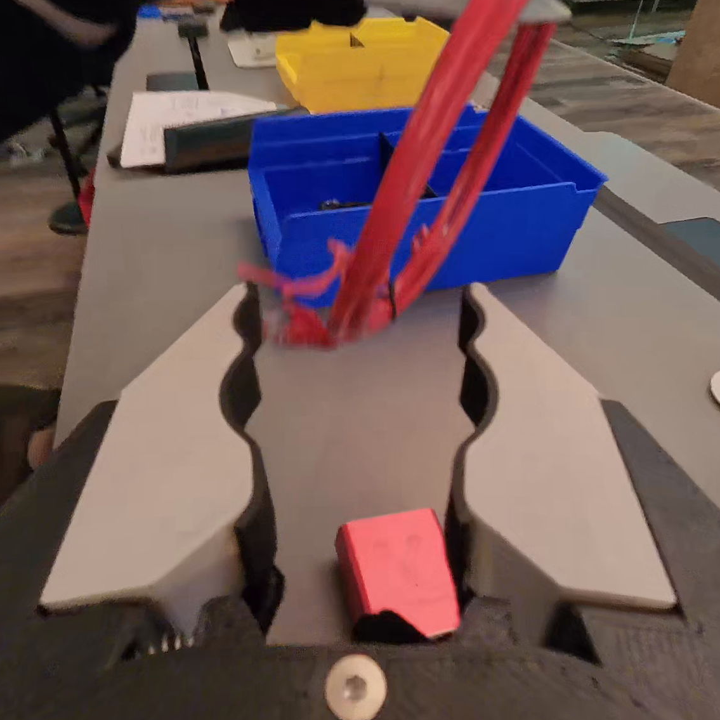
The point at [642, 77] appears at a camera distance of 323.6 centimetres.
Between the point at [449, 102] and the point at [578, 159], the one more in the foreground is the point at [449, 102].
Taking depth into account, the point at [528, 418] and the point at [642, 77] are 408.2 centimetres apart.
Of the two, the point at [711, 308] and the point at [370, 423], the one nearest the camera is the point at [370, 423].
